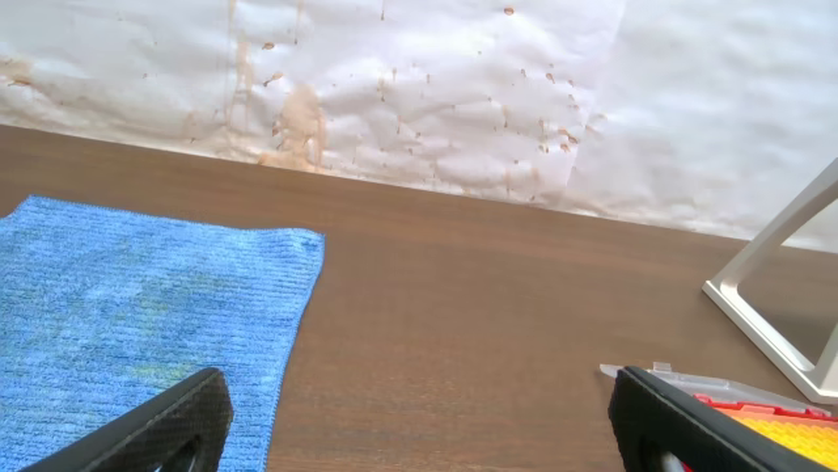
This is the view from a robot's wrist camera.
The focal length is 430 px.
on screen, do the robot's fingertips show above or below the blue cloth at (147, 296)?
In the picture, the robot's fingertips are below the blue cloth at (147, 296).
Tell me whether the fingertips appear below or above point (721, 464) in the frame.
In the frame, the fingertips are above point (721, 464).
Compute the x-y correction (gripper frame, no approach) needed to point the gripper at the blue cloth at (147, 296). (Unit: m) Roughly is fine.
To line the gripper up with the blue cloth at (147, 296) in its own frame, it should move 0.22 m to the left and 0.12 m down.
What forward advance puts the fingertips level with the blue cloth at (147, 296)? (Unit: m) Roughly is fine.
Estimated 0.20 m.
